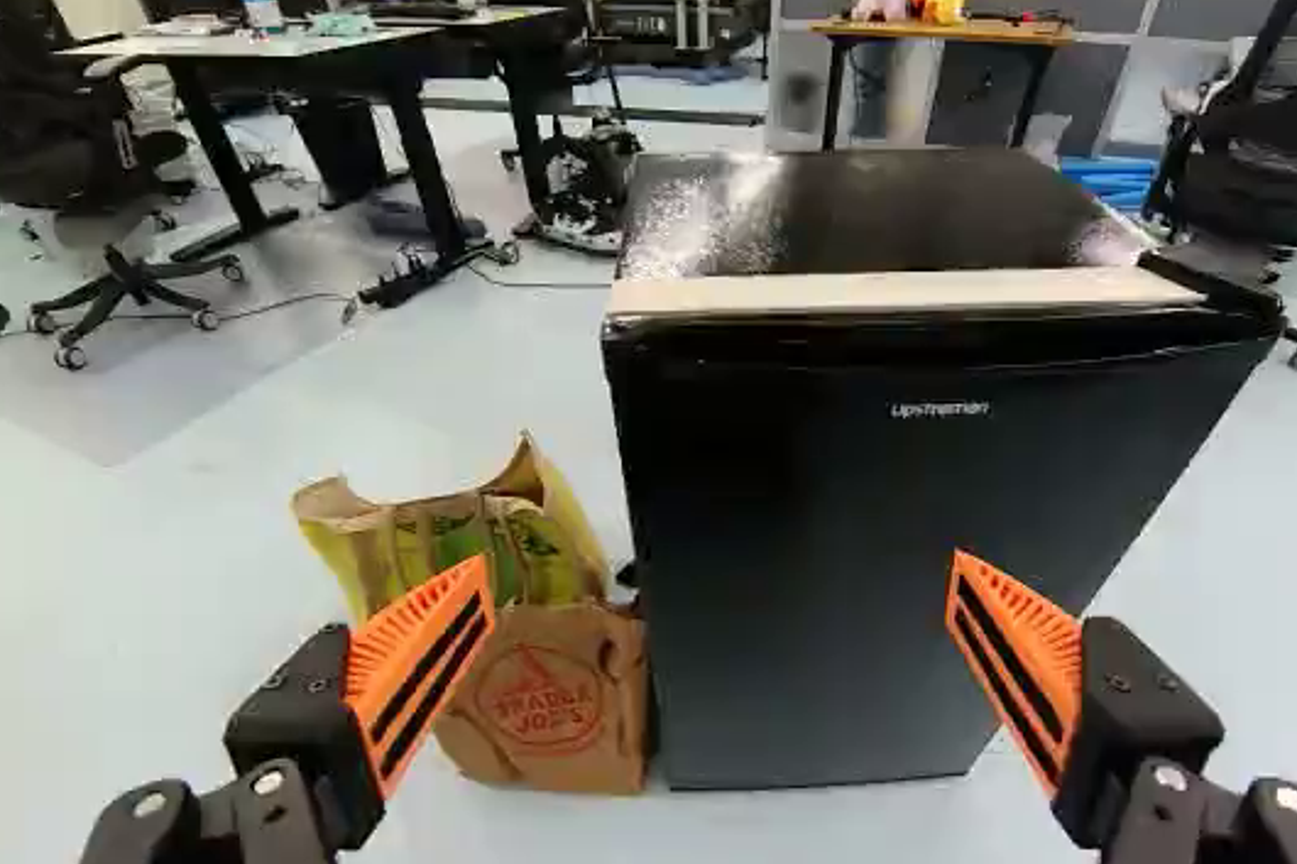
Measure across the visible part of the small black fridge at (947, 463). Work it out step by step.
Physical span ≈ 43.9 cm
Edges: (624, 475), (1189, 455)
Apparent span = √((1189 − 624)² + (475 − 455)²) = 565 px
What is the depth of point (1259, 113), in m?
1.457
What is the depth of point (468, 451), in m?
1.464
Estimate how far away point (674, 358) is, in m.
0.376
